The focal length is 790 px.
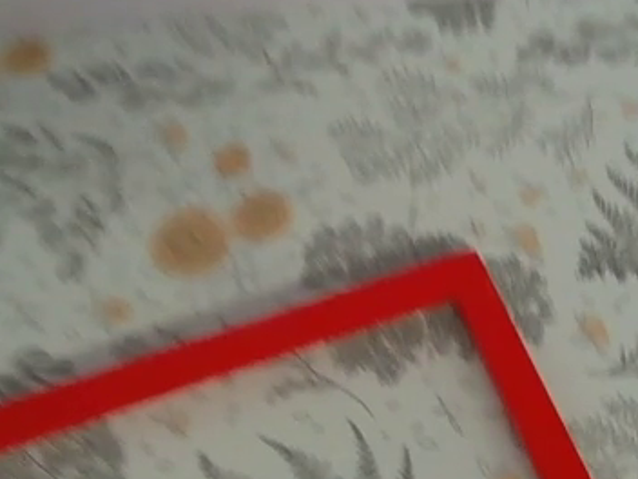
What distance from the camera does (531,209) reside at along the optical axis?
42.6 cm

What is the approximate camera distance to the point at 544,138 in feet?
1.465

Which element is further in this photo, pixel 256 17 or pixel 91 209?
pixel 256 17

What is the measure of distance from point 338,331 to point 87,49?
0.231m

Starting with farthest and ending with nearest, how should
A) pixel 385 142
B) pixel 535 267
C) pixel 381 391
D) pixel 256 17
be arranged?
pixel 256 17
pixel 385 142
pixel 535 267
pixel 381 391

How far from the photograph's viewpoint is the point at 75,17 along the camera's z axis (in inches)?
18.36

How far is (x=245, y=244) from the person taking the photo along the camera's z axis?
41.2cm

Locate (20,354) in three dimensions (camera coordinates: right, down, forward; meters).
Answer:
(-0.146, 0.056, 0.381)

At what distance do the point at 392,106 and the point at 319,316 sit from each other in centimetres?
14.4

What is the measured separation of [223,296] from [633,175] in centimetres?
23.6

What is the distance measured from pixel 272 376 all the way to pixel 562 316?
15.0 centimetres

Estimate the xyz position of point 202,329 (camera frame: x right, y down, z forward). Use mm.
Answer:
(-58, 45, 390)

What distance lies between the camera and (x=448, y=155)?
17.31 inches

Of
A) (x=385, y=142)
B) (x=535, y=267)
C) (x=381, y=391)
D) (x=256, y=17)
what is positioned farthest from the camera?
(x=256, y=17)

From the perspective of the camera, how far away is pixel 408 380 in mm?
381

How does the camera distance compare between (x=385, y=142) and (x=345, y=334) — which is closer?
(x=345, y=334)

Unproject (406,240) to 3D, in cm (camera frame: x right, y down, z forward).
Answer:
(4.6, 0.1, 41.5)

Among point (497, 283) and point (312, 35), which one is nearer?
point (497, 283)

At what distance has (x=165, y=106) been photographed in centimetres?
44.9

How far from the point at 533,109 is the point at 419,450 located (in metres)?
0.210

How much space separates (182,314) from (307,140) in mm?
122

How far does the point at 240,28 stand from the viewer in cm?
47.6

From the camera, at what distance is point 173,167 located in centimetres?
43.1
